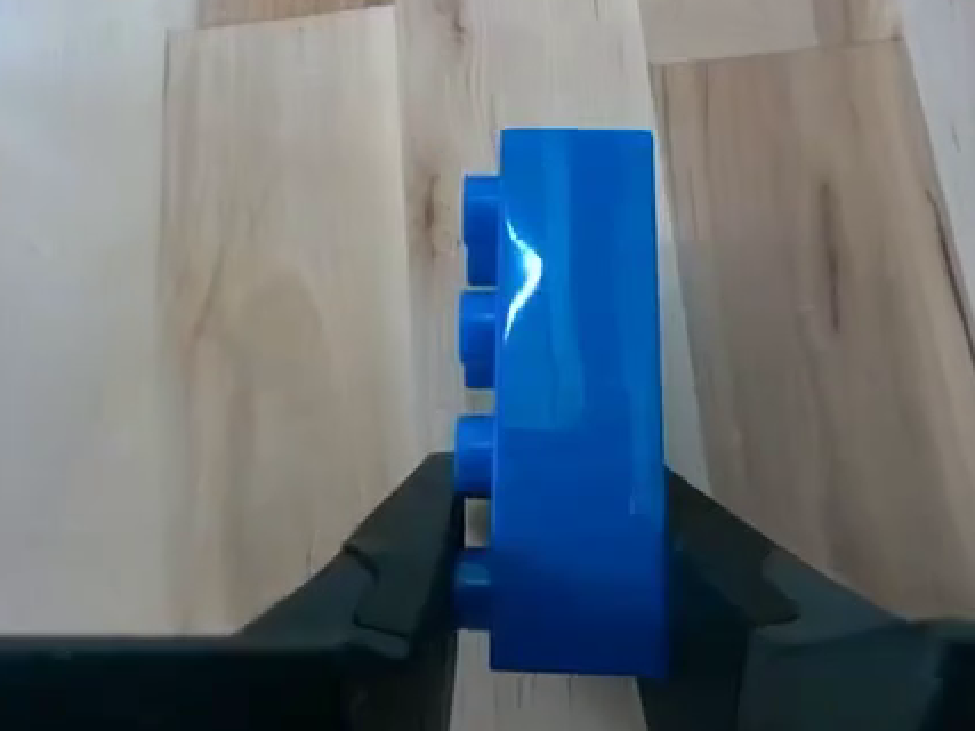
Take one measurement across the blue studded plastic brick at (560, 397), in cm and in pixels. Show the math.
True span ≈ 6.2 cm
Endpoints: (560, 131), (560, 670)
Apparent span = 670 - 131 = 539 px
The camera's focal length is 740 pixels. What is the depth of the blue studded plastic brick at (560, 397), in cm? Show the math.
Depth = focal length · true span / apparent span = 740 · 6.2 / 539 = 8.5 cm
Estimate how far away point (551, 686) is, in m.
0.11
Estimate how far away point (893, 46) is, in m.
0.12
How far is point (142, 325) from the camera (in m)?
0.13
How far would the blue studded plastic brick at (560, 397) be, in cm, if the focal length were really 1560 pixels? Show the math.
Depth = focal length · true span / apparent span = 1560 · 6.2 / 539 = 17.9 cm
